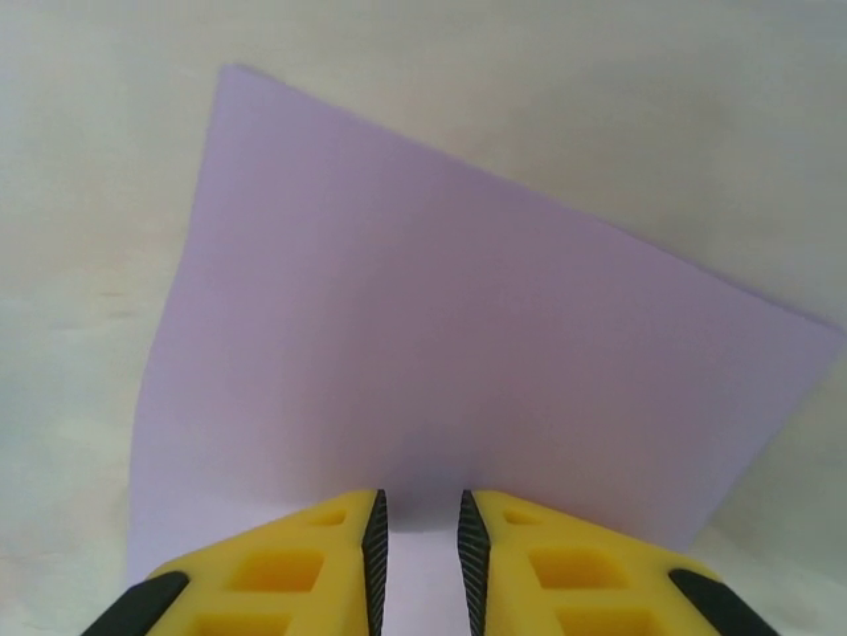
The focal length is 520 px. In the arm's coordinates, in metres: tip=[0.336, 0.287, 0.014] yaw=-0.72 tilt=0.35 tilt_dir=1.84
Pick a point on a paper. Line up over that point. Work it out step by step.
Paper: pixel (389, 318)
Where the gripper would land: (430, 505)
Gap right in the picture: about -0.006 m
Gap up in the picture: about 0.036 m
Picture right, in the arm's axes = (cos(yaw), sin(yaw)) = (cos(-0.72), sin(-0.72)) = (0.752, -0.659)
Picture up, in the arm's axes = (-sin(yaw), cos(yaw)) = (0.659, 0.752)
Move = gap right * picture right + gap up * picture up = -0.006 * (0.752, -0.659) + 0.036 * (0.659, 0.752) = (0.019, 0.031) m
New position = tip + move = (0.336, 0.287) + (0.019, 0.031) = (0.355, 0.318) m
Distance to move = sqrt(0.019^2 + 0.031^2) = 0.036 m
Lined up already (within 0.02 m)? 0.036 >= 0.02, so no
